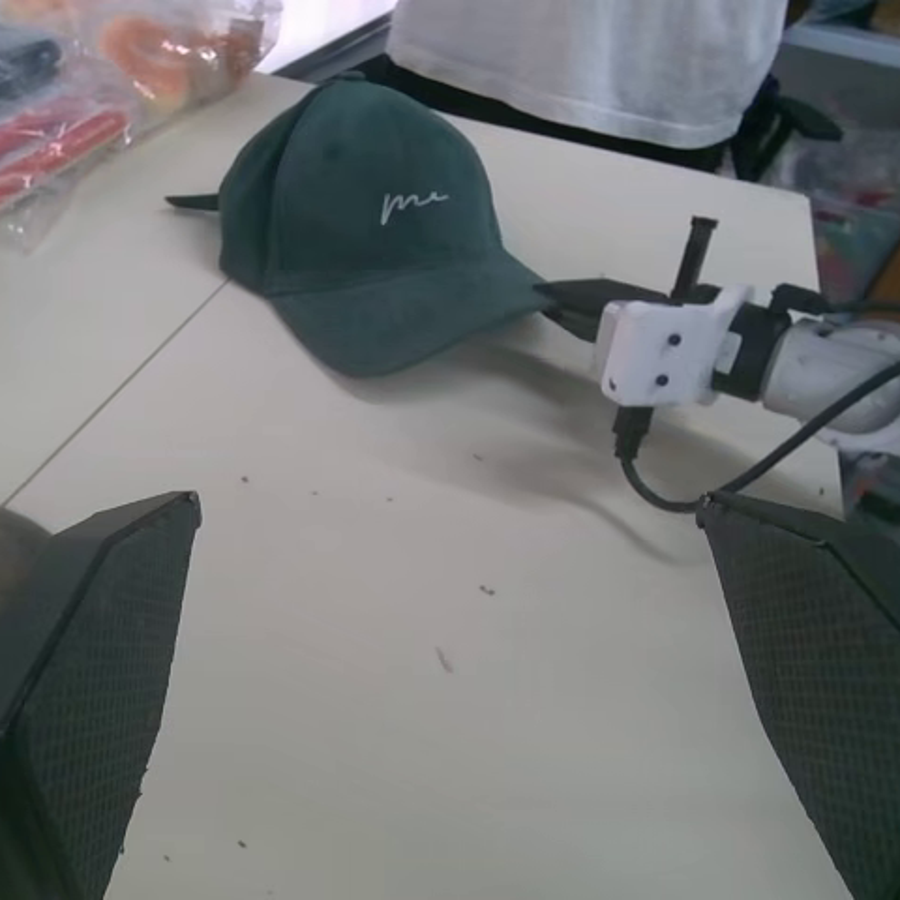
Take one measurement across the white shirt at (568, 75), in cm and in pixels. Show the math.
Actual size ~ 34.9 cm
Edge pixels: (424, 75), (765, 75)
Size in pixels = 765 - 424 = 341 px
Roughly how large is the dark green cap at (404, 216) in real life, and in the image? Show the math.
Actual size ~ 15.1 cm
Edge pixels: (279, 312), (479, 160)
Size in pixels = sqrt((479 - 279)**2 + (312 - 160)**2) = 251 px
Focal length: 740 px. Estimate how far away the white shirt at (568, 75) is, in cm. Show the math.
Depth = focal length * actual size / size in pixels = 740 * 34.9 / 341 = 75.7 cm
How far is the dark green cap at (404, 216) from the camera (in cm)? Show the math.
Depth = focal length * actual size / size in pixels = 740 * 15.1 / 251 = 44.5 cm
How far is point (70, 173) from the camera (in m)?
0.528
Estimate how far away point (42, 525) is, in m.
0.324
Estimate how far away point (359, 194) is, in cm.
41.8
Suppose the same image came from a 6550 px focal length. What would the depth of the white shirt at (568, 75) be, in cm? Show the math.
Depth = focal length * actual size / size in pixels = 6550 * 34.9 / 341 = 670.4 cm
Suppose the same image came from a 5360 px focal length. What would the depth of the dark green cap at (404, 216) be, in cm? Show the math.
Depth = focal length * actual size / size in pixels = 5360 * 15.1 / 251 = 322.5 cm
